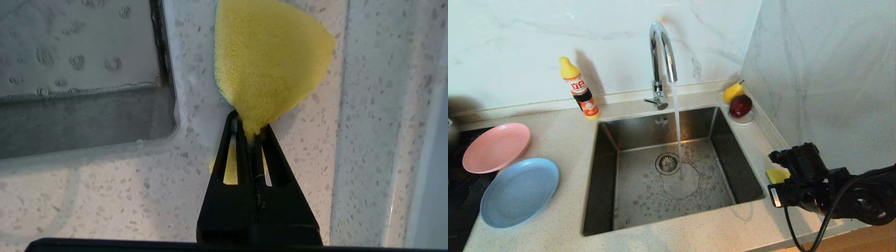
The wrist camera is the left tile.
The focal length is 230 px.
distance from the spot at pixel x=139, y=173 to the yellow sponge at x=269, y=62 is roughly 0.10 metres
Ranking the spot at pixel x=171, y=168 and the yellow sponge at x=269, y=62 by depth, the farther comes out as the spot at pixel x=171, y=168.
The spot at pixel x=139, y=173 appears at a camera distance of 0.14 metres.
